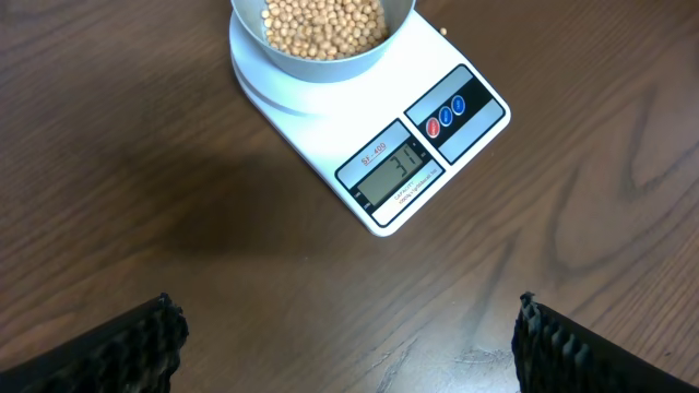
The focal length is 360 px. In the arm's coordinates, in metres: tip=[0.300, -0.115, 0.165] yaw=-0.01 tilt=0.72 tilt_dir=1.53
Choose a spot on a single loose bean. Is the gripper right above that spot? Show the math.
Single loose bean: at (442, 31)
Going straight down, the gripper lands at: (342, 301)
Error right in the picture ≈ 0.085 m
Error up in the picture ≈ 0.233 m
Picture right, in the arm's axes = (cos(yaw), sin(yaw)) = (cos(-0.01), sin(-0.01)) = (1.000, -0.010)
Picture up, in the arm's axes = (-sin(yaw), cos(yaw)) = (0.010, 1.000)
Move = error right · picture right + error up · picture up = 0.085 · (1.000, -0.010) + 0.233 · (0.010, 1.000) = (0.087, 0.232) m
Goal = tip + move = (0.300, -0.115) + (0.087, 0.232) = (0.387, 0.117) m
Length of the move = √(0.087² + 0.232²) = 0.248 m
Lined up (within 0.02 m)? 0.248 ≥ 0.02, so no
